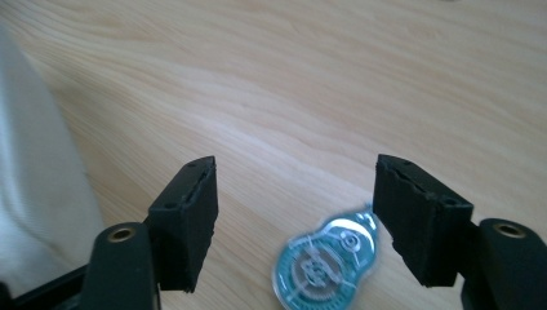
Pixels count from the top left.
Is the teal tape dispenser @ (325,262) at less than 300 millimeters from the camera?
Yes
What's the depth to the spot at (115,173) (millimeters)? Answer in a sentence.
It's 212 millimeters away.
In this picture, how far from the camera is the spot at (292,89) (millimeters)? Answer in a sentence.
I'd say 255 millimeters.
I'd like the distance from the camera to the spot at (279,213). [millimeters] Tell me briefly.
Close to 196 millimeters.
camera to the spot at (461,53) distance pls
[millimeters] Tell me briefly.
About 280 millimeters from the camera.
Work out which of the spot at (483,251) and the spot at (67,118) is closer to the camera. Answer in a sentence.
The spot at (483,251) is closest.
